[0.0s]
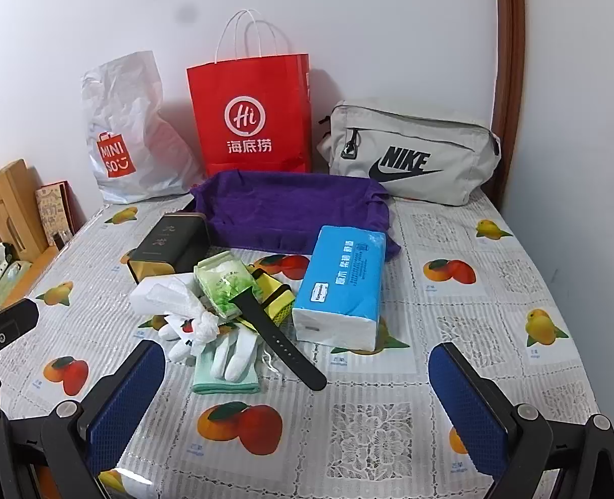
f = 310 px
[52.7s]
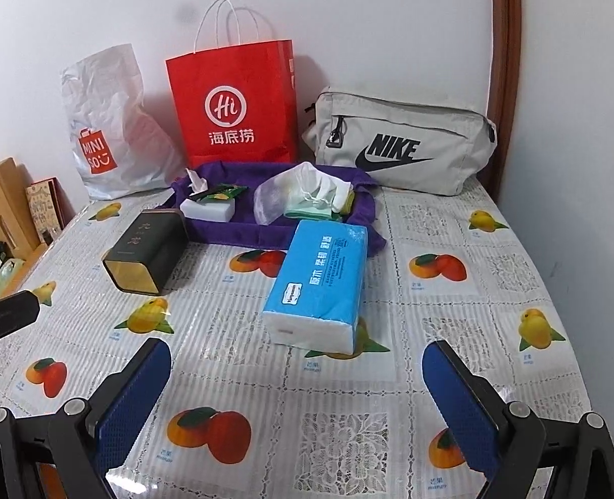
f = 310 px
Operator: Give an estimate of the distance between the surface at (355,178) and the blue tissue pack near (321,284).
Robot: approximately 29.5 centimetres
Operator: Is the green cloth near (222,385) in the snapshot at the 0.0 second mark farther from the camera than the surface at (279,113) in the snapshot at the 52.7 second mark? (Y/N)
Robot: N
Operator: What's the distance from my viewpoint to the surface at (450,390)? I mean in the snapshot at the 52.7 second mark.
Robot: approximately 8.9 centimetres
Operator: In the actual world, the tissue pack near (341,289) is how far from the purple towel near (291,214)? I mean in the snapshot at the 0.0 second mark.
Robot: approximately 26.3 centimetres
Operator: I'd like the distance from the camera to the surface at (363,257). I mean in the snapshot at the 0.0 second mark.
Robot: approximately 36.5 centimetres
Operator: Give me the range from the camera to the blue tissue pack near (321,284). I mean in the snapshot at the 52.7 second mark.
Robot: approximately 30.9 centimetres
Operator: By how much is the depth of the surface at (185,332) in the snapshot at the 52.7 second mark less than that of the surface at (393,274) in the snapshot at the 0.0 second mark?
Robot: 8.5 centimetres
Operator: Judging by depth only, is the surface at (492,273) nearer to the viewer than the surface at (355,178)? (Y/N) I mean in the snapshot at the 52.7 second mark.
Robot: Y
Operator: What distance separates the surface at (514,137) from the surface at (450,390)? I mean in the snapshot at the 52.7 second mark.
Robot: approximately 74.1 centimetres
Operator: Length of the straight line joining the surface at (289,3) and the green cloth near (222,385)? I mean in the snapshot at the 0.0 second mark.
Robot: approximately 72.7 centimetres
